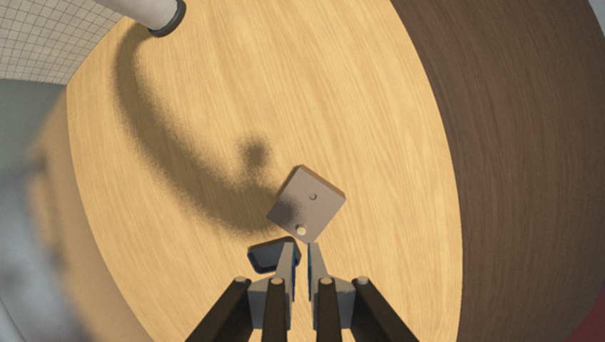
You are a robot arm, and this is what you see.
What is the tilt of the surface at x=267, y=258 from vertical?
Roughly 90°
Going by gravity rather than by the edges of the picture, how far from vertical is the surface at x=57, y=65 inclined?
Roughly 0°
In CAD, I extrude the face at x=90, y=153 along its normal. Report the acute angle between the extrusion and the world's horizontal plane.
Roughly 90°
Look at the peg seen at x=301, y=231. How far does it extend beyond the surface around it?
Roughly 1.4 centimeters
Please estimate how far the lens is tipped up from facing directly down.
Roughly 10°
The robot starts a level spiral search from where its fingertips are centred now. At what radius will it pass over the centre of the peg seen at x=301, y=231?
Roughly 4.0 centimeters
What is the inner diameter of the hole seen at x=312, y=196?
Roughly 0.9 centimeters
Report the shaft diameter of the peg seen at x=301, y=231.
Roughly 1.1 centimeters
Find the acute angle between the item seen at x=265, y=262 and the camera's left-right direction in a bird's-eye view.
Roughly 21°
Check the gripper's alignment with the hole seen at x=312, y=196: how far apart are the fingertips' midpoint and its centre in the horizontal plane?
Roughly 0.7 centimeters
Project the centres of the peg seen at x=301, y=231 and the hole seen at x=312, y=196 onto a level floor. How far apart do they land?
Roughly 4.3 centimeters
